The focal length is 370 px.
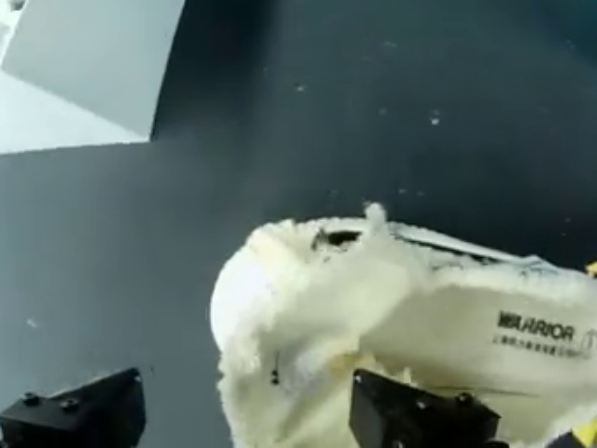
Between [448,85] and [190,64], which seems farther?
[190,64]

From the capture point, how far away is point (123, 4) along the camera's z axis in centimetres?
20.2

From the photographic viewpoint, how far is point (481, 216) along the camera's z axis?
206 mm

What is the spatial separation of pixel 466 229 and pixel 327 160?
3.77 inches

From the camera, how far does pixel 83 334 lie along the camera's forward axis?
264 mm

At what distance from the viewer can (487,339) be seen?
0.587ft

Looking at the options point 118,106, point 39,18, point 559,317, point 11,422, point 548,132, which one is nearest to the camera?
point 11,422

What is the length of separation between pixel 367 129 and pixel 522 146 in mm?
103

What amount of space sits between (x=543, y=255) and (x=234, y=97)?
0.232 meters

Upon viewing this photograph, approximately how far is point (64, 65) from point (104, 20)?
4.7 centimetres

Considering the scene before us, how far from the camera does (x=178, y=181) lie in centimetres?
25.6

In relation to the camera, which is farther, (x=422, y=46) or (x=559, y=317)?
(x=422, y=46)

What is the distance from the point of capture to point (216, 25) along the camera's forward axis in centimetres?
26.4

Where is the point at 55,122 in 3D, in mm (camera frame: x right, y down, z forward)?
(-167, -75, 213)

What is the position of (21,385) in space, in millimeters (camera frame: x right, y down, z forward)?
(-284, 169, 281)

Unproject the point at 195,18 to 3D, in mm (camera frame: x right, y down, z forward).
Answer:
(-80, -175, 270)

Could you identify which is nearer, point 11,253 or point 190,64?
point 190,64

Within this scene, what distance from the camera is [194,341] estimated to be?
0.240 metres

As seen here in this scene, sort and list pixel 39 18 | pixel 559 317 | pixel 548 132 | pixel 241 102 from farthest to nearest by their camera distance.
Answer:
1. pixel 241 102
2. pixel 548 132
3. pixel 559 317
4. pixel 39 18

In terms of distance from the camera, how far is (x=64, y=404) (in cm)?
6.6

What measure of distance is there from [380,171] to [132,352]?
0.721ft

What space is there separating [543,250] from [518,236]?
0.020 m

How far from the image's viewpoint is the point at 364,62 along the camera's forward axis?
0.764ft
